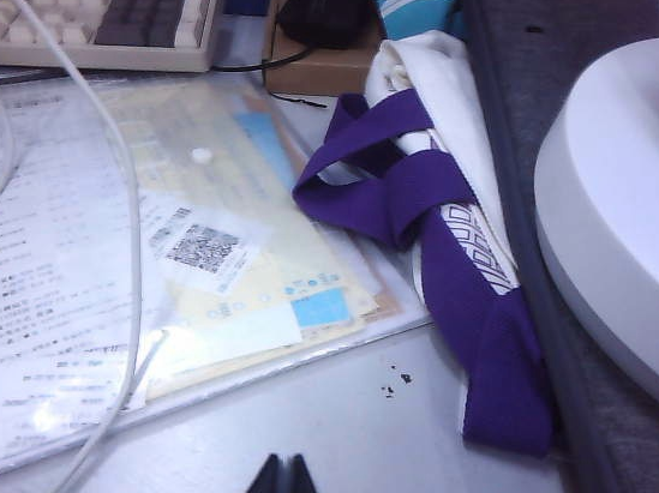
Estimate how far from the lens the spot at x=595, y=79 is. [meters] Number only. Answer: 0.234
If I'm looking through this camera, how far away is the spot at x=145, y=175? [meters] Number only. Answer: 0.328
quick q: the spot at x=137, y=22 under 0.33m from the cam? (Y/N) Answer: N
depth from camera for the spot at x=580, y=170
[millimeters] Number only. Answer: 200
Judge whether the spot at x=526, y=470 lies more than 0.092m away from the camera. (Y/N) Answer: Y
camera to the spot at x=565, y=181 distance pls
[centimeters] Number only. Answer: 20.7
